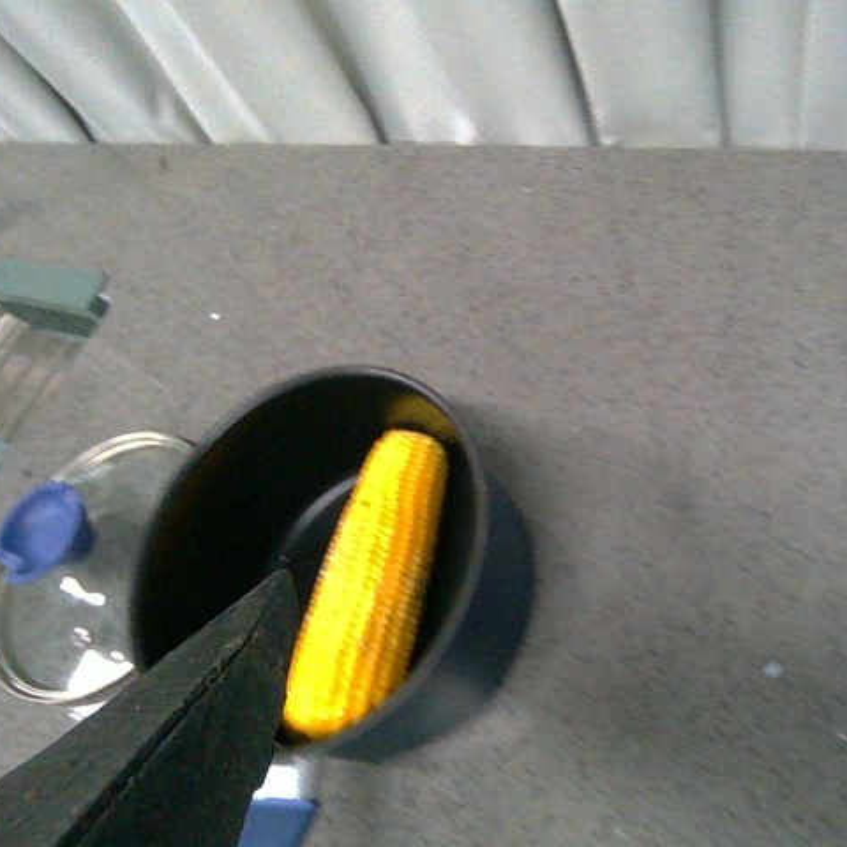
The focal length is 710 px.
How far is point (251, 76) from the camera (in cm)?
53.2
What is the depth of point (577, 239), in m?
0.436
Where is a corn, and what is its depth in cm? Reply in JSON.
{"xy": [353, 652], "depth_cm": 30.3}
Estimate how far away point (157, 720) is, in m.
0.070
